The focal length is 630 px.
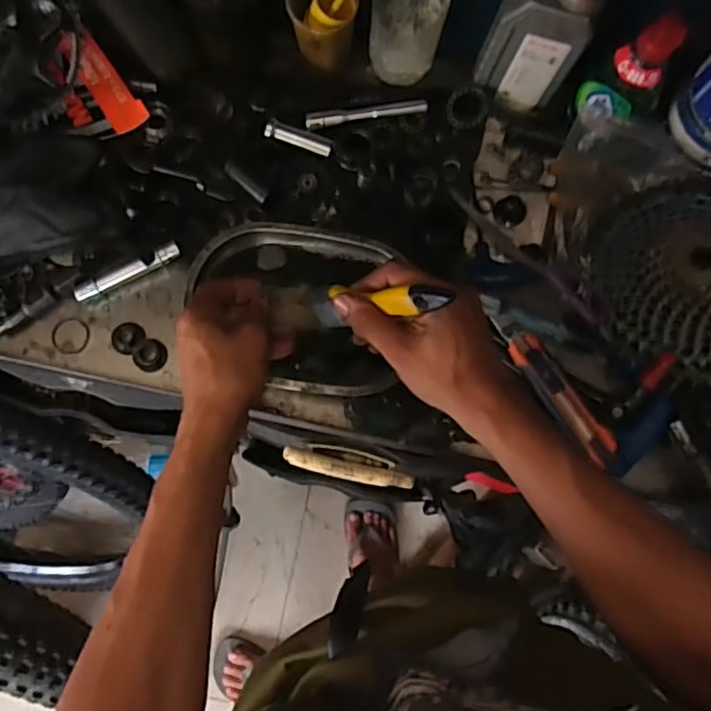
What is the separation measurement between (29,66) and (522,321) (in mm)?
525

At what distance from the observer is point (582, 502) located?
0.417m

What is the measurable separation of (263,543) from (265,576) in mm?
68

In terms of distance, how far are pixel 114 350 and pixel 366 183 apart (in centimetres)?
29.7

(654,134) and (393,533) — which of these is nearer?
(654,134)

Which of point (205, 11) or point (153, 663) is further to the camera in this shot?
point (205, 11)

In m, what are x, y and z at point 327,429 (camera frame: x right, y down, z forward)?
(-0.027, 0.068, 0.589)

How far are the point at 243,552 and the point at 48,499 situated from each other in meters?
0.436

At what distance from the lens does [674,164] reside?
628mm

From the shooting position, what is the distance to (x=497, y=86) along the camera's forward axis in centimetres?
62.4

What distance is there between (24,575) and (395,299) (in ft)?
3.746

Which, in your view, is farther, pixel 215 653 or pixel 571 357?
pixel 215 653

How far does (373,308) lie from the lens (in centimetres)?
46.5

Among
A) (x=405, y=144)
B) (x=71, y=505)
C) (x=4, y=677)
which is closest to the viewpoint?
(x=405, y=144)

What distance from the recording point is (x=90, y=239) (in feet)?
1.893

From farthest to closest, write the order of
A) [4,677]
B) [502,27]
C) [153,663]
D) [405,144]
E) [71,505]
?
[71,505] > [4,677] > [405,144] > [502,27] > [153,663]

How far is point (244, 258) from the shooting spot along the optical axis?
600mm

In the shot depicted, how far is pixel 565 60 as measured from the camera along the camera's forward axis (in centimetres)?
57.7

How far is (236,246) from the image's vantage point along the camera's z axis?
588 mm

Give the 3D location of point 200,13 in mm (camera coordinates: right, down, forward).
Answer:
(-145, -321, 565)

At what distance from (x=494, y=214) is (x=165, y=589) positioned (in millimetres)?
467

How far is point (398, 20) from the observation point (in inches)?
24.95

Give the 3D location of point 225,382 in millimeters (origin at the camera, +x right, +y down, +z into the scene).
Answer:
(-92, 19, 438)
